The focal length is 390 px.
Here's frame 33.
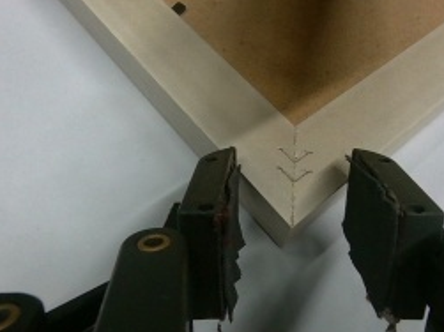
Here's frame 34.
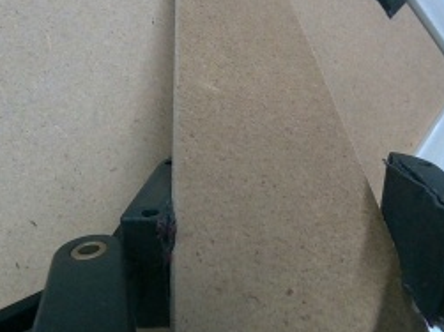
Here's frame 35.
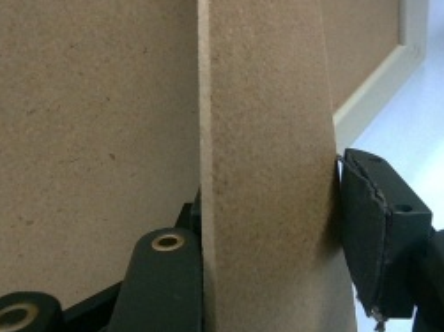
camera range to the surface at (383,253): 0.07 metres
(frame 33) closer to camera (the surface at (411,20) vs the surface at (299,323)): The surface at (299,323)
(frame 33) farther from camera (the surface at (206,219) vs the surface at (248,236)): The surface at (248,236)
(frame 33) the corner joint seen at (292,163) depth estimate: 0.10 metres
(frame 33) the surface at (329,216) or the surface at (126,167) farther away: The surface at (126,167)
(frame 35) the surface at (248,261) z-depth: 0.07 metres
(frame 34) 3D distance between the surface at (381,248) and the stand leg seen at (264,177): 0.03 metres
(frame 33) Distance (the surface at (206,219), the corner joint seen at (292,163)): 0.04 metres
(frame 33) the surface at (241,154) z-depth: 0.10 metres
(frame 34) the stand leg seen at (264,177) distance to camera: 0.09 metres
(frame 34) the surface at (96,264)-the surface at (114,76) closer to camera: The surface at (96,264)
